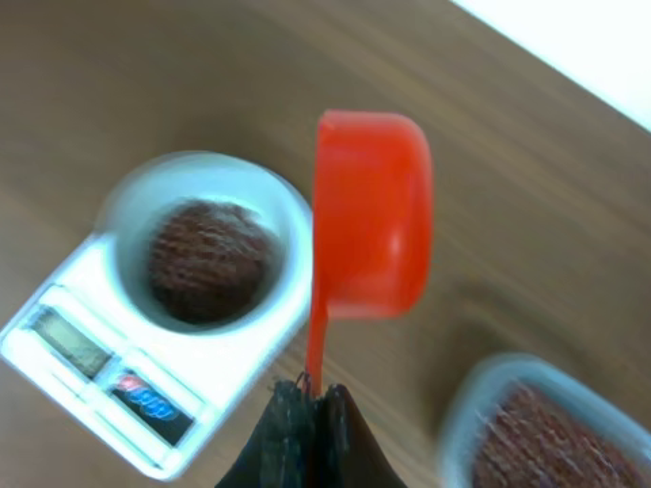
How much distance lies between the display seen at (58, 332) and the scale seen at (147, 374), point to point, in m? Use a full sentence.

The 3D distance between the display seen at (58, 332) and the scale seen at (147, 374) comes to 0.070 meters.

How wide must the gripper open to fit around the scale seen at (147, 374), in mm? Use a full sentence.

The span of the scale seen at (147, 374) from edge to edge is 217 millimeters.

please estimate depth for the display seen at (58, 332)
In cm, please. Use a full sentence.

The range from the camera to the display seen at (58, 332) is 31.2 centimeters.

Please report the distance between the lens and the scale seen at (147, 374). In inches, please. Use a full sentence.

Relative to the camera, the scale seen at (147, 374) sits at a depth of 12.2 inches.

